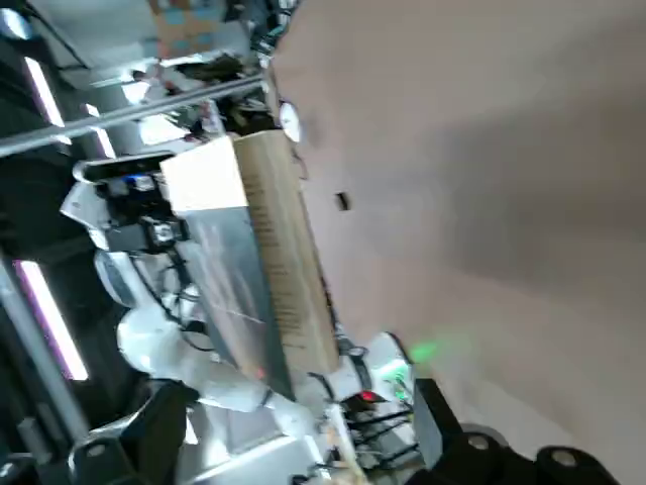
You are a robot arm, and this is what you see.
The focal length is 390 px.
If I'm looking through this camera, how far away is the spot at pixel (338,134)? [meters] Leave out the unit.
1.038
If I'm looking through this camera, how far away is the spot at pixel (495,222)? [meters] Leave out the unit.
0.575
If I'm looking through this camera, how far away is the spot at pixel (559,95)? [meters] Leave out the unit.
0.410
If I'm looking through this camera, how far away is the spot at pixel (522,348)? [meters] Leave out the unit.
0.612
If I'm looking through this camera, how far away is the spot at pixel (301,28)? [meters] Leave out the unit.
1.030
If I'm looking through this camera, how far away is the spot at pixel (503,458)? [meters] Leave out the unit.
0.092
